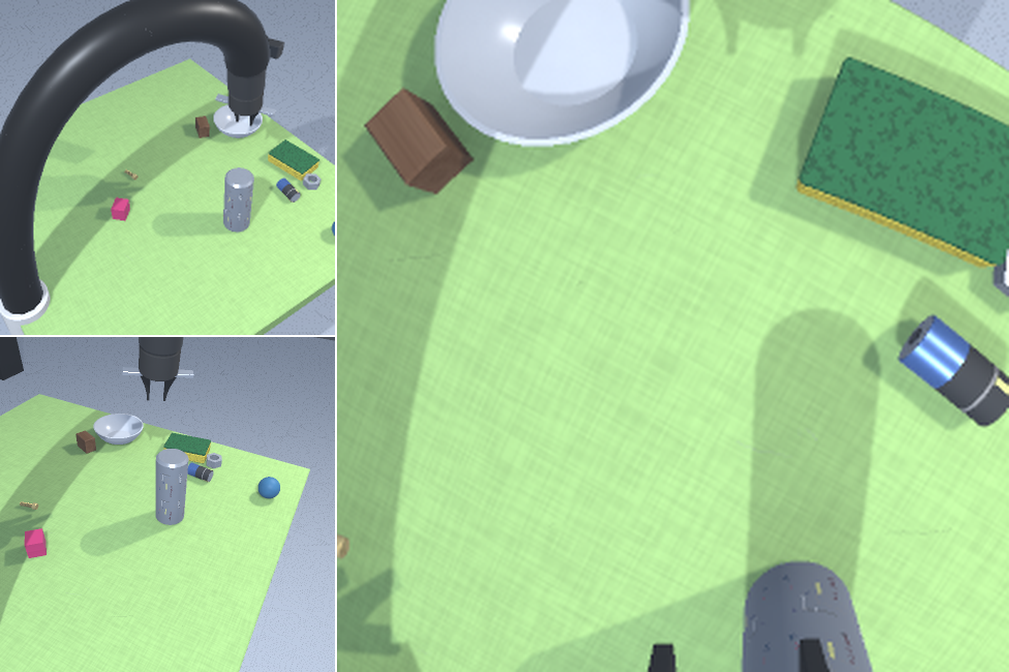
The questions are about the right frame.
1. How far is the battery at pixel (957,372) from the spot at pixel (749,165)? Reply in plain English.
I get 13 cm.
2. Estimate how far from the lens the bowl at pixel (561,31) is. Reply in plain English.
Somewhere near 30 cm.
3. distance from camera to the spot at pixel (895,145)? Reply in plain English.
27 cm.
